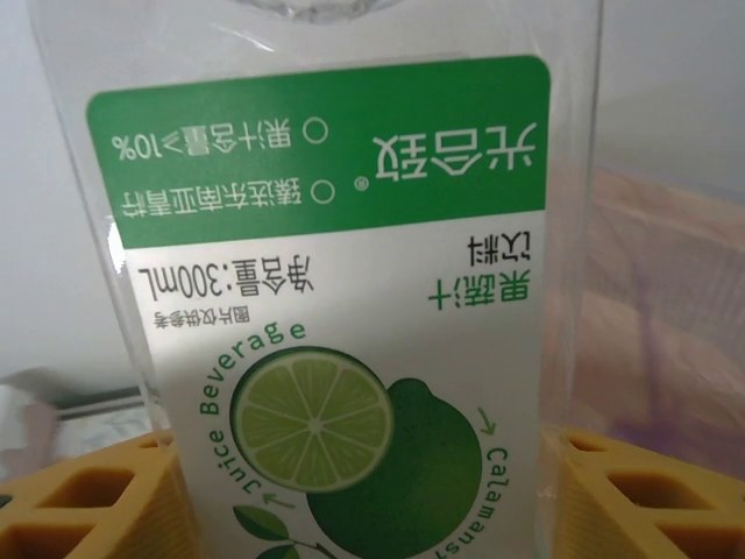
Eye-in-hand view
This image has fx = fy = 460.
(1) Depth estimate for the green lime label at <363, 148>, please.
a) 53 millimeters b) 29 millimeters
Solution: a
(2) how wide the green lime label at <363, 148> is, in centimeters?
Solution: 1.8 centimeters.
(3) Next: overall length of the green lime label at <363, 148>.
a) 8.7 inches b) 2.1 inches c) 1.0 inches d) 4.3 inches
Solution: b
